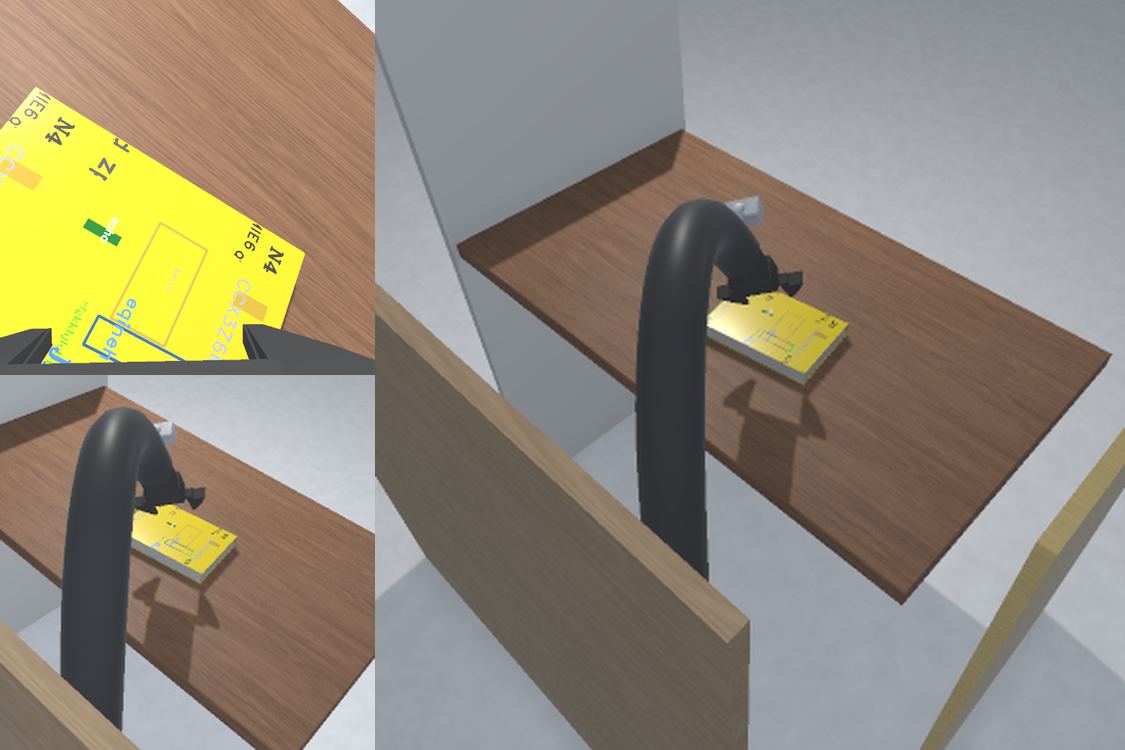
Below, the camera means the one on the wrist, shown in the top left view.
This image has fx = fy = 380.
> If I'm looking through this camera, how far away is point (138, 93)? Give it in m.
0.263 metres
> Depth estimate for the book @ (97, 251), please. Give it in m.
0.198 metres
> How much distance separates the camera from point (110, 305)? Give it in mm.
193 millimetres
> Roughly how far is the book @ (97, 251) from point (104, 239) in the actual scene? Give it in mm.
7 millimetres
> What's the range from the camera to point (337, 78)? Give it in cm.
33.8 centimetres
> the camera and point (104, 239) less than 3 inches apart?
nope
